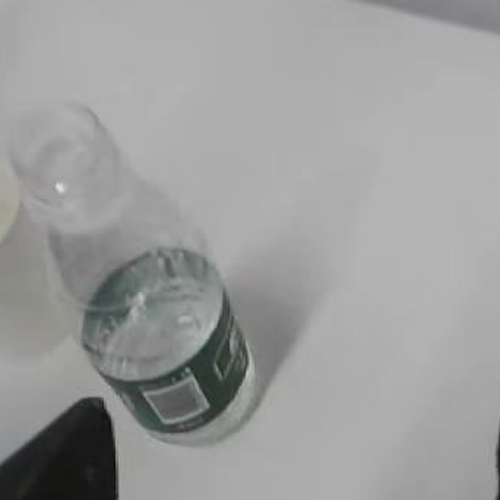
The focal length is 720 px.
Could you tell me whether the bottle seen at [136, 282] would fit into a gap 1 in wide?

No.

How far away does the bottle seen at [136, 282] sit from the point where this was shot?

0.25 m.

